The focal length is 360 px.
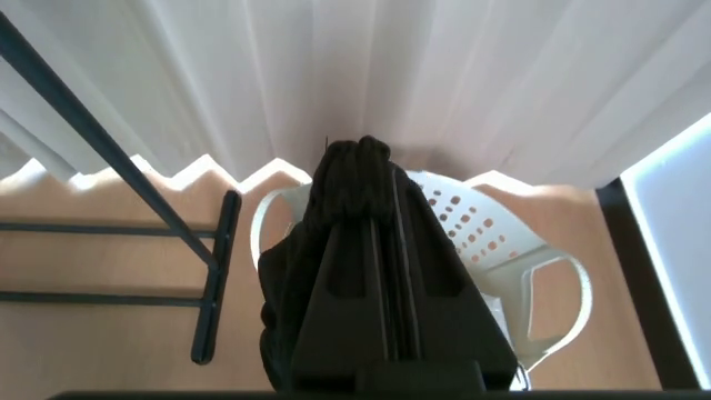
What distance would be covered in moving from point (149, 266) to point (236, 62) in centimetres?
52.9

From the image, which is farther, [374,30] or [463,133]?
[463,133]

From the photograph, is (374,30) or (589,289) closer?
(589,289)

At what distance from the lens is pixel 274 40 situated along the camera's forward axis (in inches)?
24.35

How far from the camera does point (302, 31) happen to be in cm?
57.3

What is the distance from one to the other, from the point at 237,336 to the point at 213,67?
559 millimetres

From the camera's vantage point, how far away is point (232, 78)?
26.93 inches

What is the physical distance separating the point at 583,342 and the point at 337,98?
2.572 feet

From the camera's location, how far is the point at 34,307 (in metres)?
0.80

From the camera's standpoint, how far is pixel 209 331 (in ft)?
2.54

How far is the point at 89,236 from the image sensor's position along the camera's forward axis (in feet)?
2.90

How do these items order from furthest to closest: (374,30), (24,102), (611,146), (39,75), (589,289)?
(611,146) > (24,102) > (374,30) > (589,289) > (39,75)

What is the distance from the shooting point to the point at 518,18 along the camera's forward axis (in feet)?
1.78

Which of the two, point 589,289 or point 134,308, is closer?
point 589,289

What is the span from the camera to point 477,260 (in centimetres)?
71.1

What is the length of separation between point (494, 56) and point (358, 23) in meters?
0.24

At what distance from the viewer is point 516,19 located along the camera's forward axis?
0.54 metres

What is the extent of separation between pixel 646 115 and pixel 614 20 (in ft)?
0.99

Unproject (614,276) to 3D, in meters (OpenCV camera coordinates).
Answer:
(0.667, 0.196, 0.909)

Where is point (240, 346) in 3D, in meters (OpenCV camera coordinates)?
(-0.243, 0.321, 0.788)

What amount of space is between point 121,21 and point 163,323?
1.999 ft

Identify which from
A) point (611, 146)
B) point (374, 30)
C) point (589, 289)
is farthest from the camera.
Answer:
point (611, 146)

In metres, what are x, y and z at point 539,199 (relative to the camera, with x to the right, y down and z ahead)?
(0.522, 0.001, 1.005)
